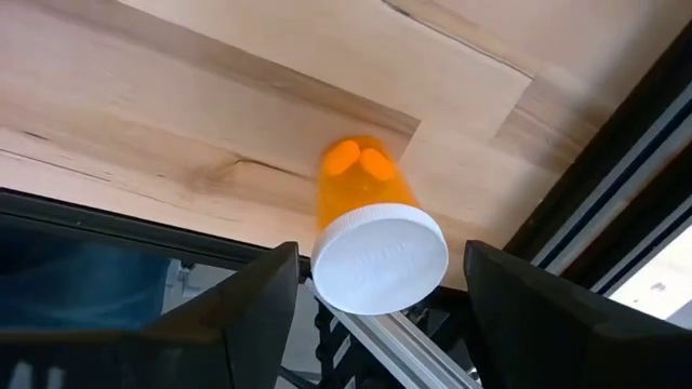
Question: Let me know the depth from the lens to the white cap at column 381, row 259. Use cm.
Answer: roughly 11cm

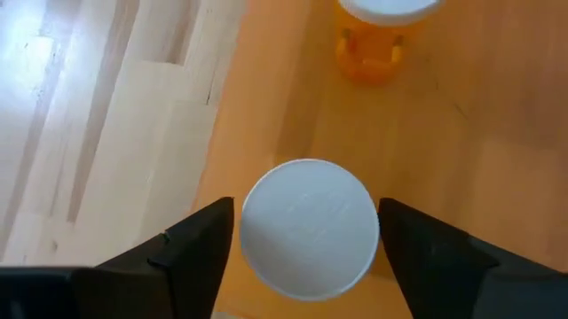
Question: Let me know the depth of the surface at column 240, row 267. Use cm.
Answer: roughly 17cm

